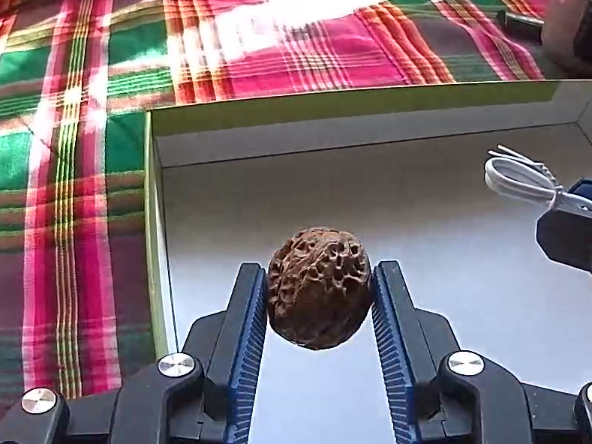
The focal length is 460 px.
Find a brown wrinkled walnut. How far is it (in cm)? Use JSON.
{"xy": [318, 298], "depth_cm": 10.5}
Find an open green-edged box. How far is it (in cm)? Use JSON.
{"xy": [393, 120], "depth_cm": 20.9}
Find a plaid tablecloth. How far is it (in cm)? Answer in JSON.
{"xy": [33, 115], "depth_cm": 20.7}
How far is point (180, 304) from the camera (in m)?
0.15
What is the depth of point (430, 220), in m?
0.19
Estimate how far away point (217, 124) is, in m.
0.18
